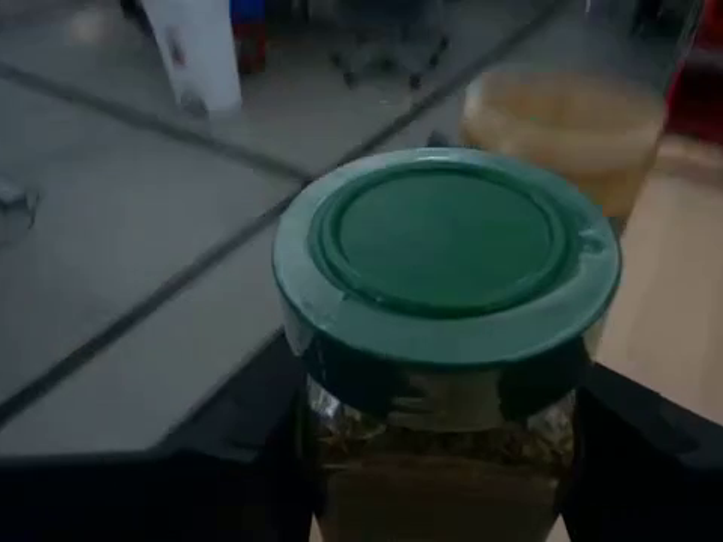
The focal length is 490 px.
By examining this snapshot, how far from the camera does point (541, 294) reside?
0.06 m

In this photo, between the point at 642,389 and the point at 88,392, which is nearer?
the point at 642,389

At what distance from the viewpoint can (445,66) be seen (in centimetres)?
312.3

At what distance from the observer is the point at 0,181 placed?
6.928 ft

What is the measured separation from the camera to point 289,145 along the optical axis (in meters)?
2.37

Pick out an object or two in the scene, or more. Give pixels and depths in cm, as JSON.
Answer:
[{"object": "green-lidded jar", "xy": [445, 256], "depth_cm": 6.5}]

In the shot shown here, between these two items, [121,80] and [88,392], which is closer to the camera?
[88,392]

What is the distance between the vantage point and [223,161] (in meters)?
2.25

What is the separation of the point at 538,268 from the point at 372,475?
0.121 ft

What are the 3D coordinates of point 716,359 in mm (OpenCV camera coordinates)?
(158, 39, 207)

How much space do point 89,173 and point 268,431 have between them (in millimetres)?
2485

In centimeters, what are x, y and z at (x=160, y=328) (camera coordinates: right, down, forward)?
(-60.4, 17.5, 149.8)

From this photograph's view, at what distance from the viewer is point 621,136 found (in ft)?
0.43

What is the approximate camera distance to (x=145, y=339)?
1469 millimetres

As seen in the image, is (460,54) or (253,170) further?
(460,54)

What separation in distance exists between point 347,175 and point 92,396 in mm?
1469

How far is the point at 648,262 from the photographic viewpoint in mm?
257

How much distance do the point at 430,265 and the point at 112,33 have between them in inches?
173.86
